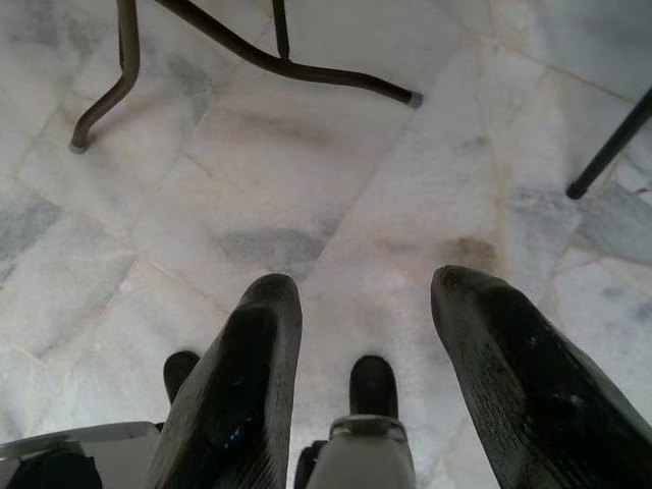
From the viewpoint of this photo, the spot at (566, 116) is 677 mm away.
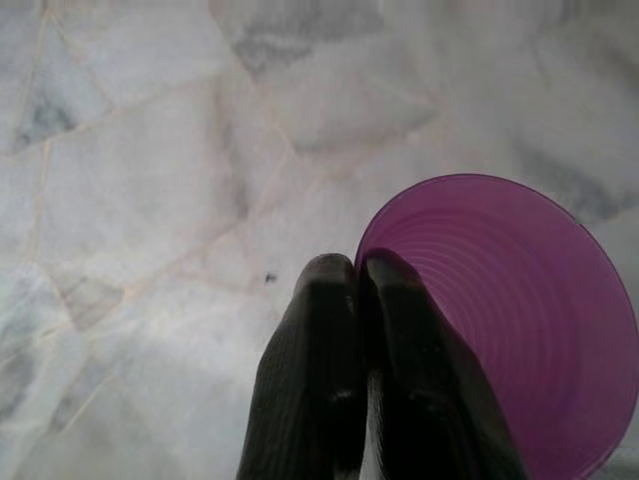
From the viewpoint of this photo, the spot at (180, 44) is 745 mm away.
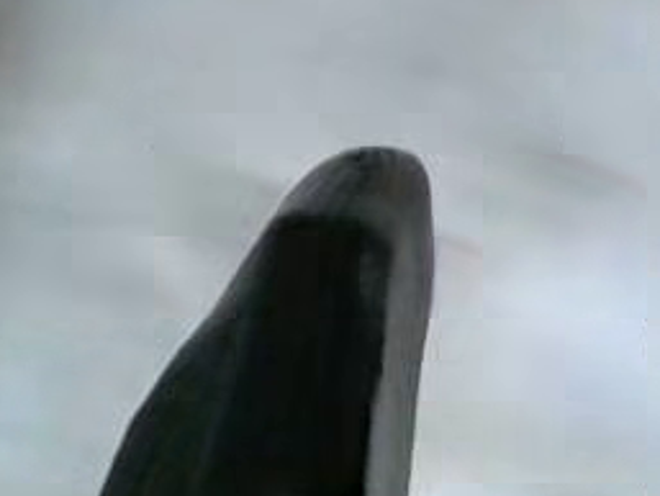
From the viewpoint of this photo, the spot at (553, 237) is 916 mm away.
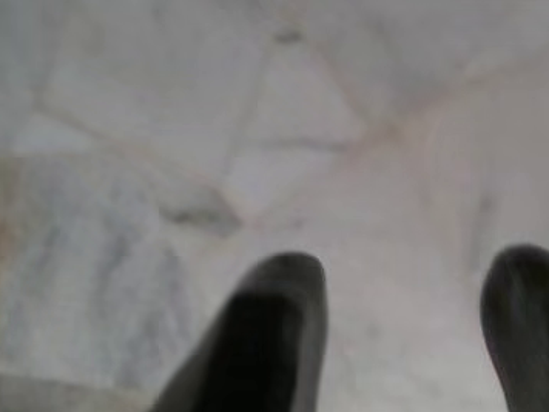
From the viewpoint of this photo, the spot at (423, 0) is 692 mm away.
